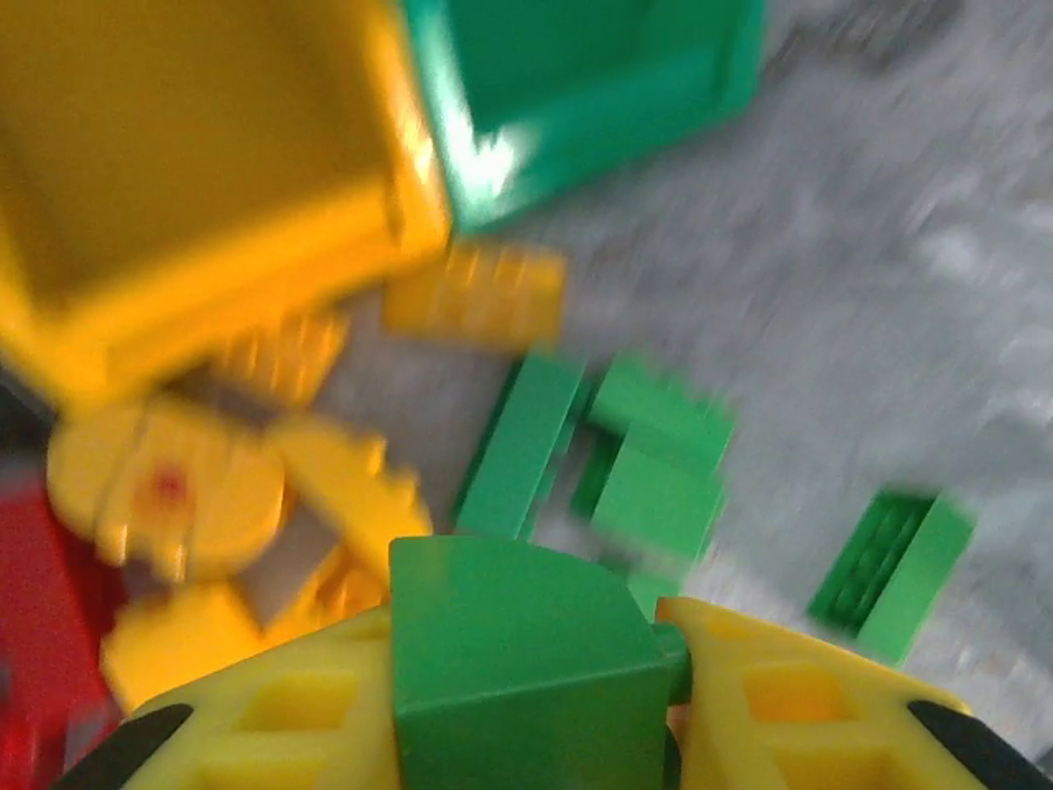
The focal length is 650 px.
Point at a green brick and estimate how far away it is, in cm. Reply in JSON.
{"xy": [538, 407], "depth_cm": 20.4}
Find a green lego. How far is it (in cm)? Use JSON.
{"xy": [879, 591], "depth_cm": 22.5}
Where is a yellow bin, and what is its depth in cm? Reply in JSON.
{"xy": [218, 163], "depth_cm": 21.7}
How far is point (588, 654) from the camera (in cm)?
7.3
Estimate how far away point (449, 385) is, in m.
0.231
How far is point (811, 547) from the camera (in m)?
0.254
